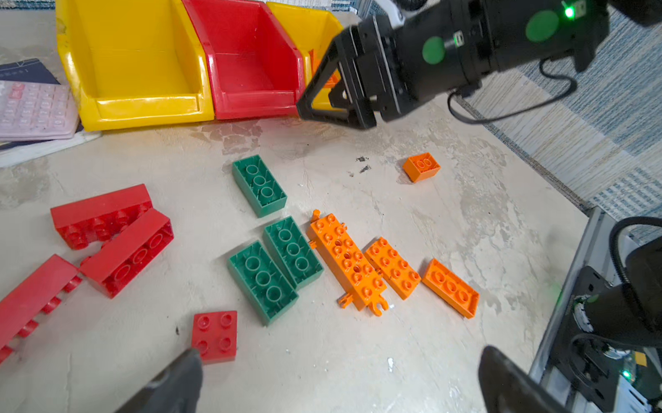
counter position in the image:
(454, 216)
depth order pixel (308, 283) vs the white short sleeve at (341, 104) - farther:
Not found.
depth reading for the red two-by-two:
8.7 in.
